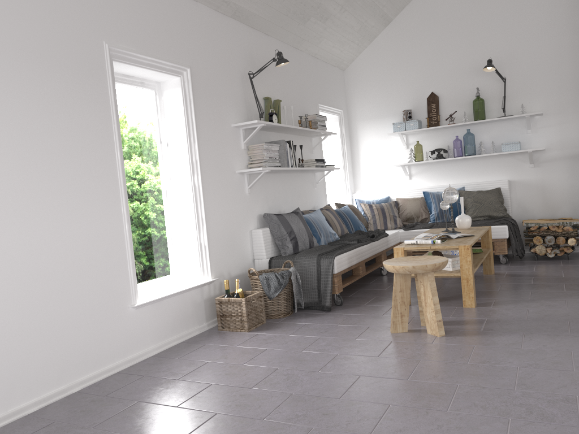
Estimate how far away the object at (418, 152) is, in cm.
649.1
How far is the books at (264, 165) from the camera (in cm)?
472.6
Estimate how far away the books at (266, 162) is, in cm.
474.9
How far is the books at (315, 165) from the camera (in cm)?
561.4
